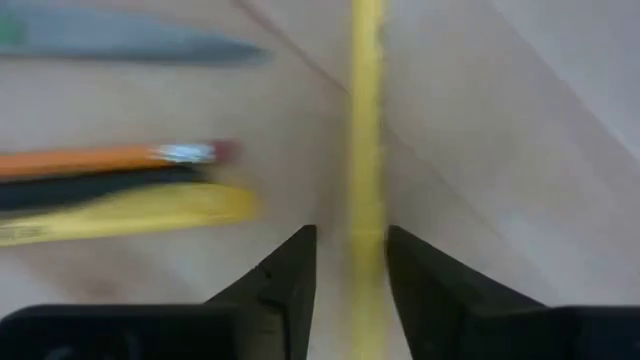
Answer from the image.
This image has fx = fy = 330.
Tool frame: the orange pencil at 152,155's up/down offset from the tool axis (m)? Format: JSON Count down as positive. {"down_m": -0.028}
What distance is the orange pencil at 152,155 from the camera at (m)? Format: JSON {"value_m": 0.102}
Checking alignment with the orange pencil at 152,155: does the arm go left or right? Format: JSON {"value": "left"}
